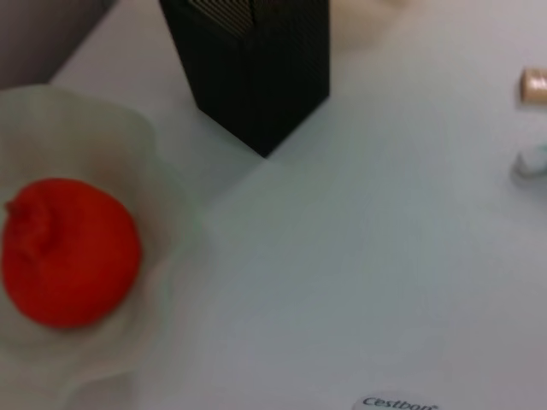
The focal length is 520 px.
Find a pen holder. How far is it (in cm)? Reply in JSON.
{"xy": [257, 69], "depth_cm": 28.6}
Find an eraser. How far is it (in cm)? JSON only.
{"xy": [534, 84], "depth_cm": 34.9}
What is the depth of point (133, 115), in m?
0.318
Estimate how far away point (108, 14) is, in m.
0.433
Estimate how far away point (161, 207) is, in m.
0.303
